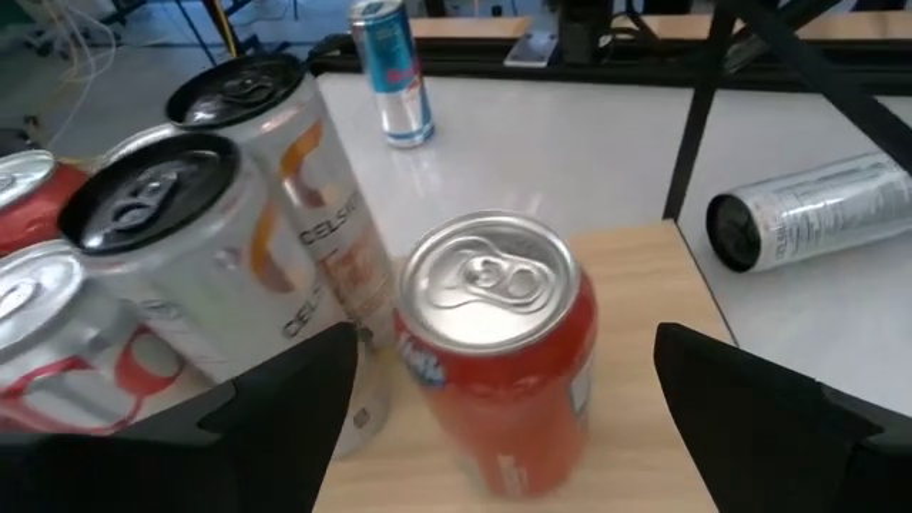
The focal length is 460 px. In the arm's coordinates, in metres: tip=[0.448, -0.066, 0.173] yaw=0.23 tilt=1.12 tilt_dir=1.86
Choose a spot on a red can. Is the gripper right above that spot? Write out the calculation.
Red can: at (498, 349)
Spot straight below the gripper: (507, 383)
Gap right in the image ~ -0.002 m
Gap up in the image ~ 0.005 m
Image right, in the arm's axes = (cos(yaw), sin(yaw)) = (cos(0.23), sin(0.23)) = (0.974, 0.228)
Image up, in the arm's axes = (-sin(yaw), cos(yaw)) = (-0.228, 0.974)
Move = gap right * image right + gap up * image up = -0.002 * (0.974, 0.228) + 0.005 * (-0.228, 0.974) = (-0.003, 0.004) m
Target = tip + move = (0.448, -0.066) + (-0.003, 0.004) = (0.445, -0.062) m
Distance to move = sqrt((-0.003)**2 + 0.004**2) = 0.005 m
Lined up (within 0.02 m)? 0.005 < 0.02, so yes
